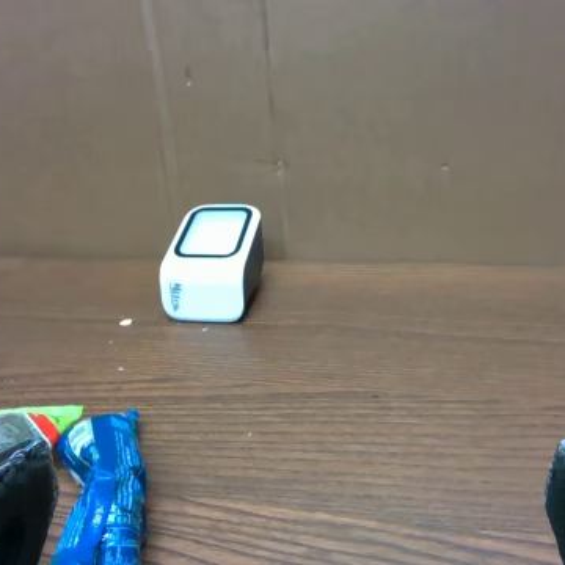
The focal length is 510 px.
How far must I push the gripper forward so the fingertips line up with the white rounded-square plastic scanner (inches)? A rough figure will do. Number only. 16
To get the blue foil packet straight ahead of the gripper, up or down in its camera view? down
Do I correct left or right to get aligned with the blue foil packet? left
The white rounded-square plastic scanner, left of the hand or right of it? left
How much does the wrist need to advance for the fingertips to be even with the blue foil packet (inches)? A rough figure will do. Number only. 4
